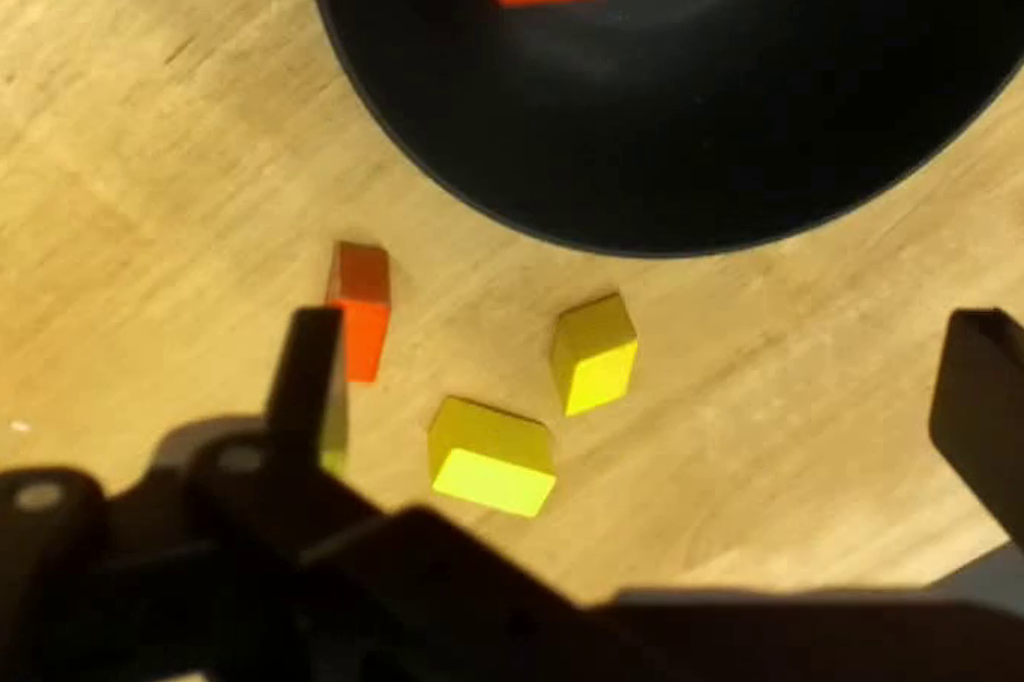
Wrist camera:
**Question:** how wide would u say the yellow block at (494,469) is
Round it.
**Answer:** About 4 centimeters.

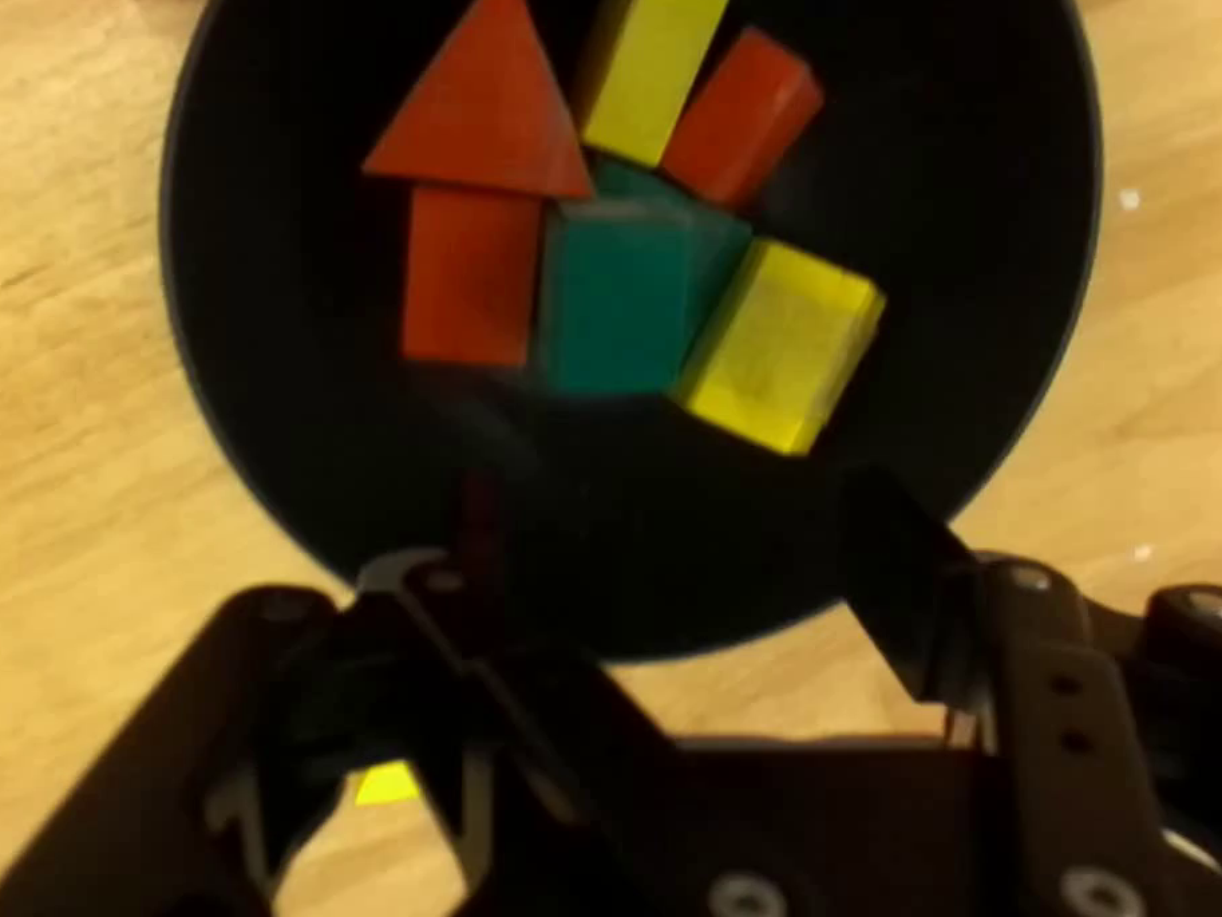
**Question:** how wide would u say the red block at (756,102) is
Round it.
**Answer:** About 2 centimeters.

